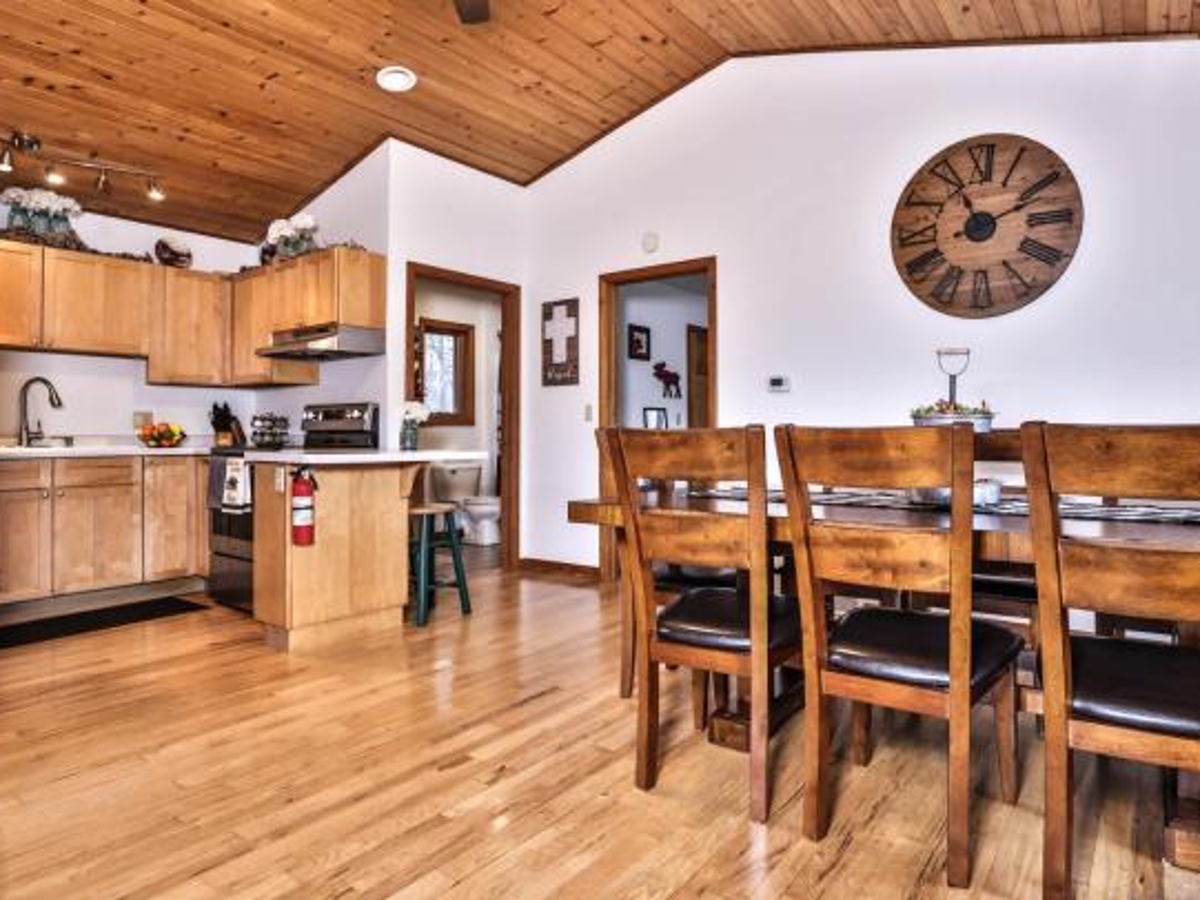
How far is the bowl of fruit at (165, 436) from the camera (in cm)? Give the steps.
Endpoints: (136, 435), (187, 435)
Actual size ~ 31.0 cm
Apparent size = 187 - 136 = 51 px
Focal length ~ 740 px
Depth = focal length * actual size / apparent size = 740 * 31.0 / 51 = 449.8 cm
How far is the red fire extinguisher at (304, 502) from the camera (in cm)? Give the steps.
Endpoints: (304, 466), (304, 547)
Actual size ~ 34.9 cm
Apparent size = 547 - 466 = 81 px
Depth = focal length * actual size / apparent size = 740 * 34.9 / 81 = 318.8 cm
